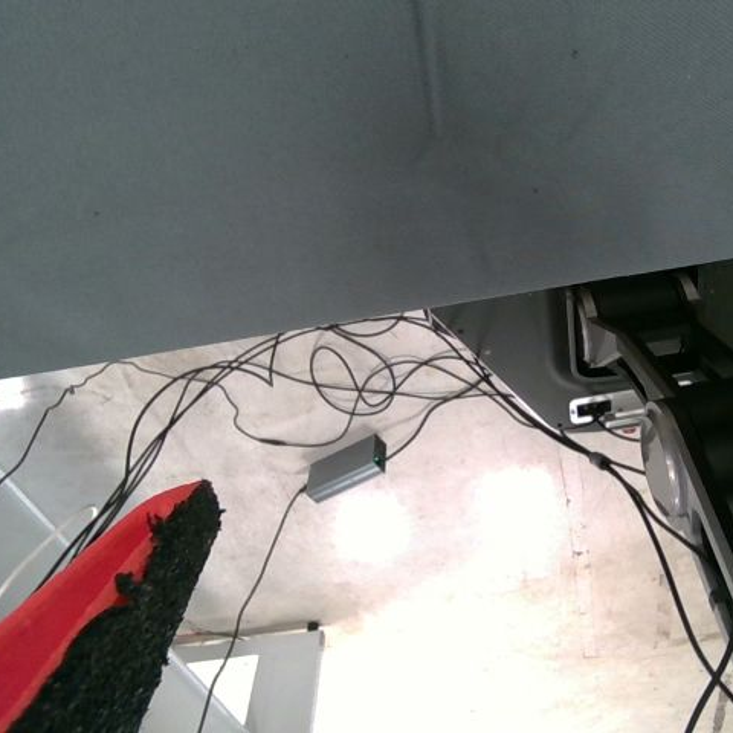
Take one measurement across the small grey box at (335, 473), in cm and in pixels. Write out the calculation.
Actual span ~ 19.4 cm
Endpoints: (308, 486), (385, 450)
Span in the image = sqrt((385 - 308)**2 + (486 - 450)**2) = 85 px
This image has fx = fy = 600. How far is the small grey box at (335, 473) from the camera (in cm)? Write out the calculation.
Depth = focal length * actual span / span in the image = 600 * 19.4 / 85 = 136.9 cm
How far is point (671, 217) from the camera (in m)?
0.219
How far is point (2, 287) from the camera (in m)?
0.220
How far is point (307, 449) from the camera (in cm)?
134.1
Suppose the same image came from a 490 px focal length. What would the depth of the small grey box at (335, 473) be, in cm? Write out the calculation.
Depth = focal length * actual span / span in the image = 490 * 19.4 / 85 = 111.8 cm
